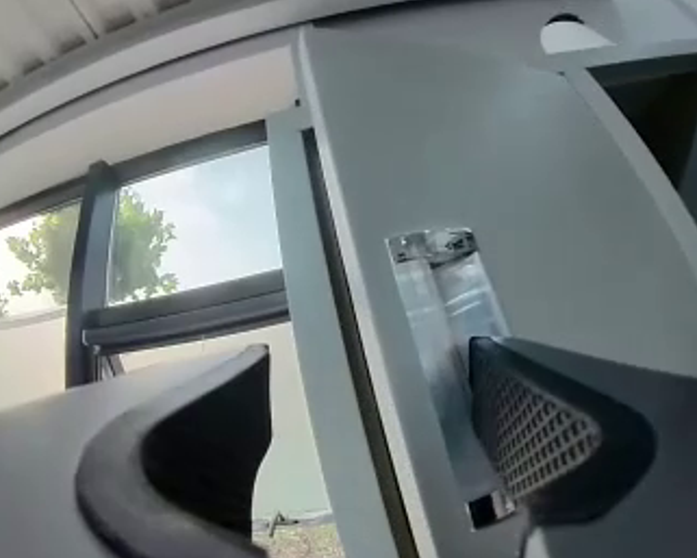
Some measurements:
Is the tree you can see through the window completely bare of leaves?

No, the tree outside the window has green leaves.

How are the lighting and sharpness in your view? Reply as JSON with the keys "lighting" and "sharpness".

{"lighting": "daylight, brightest through the window", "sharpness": "somewhat soft"}

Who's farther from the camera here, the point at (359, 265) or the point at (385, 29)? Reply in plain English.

The point at (385, 29) is more distant.

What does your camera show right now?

Two dark gripper fingers are in front of a grey panel with a shiny metal fitting set into it, and a dark-framed window to the left looks out on a tree and the sky.

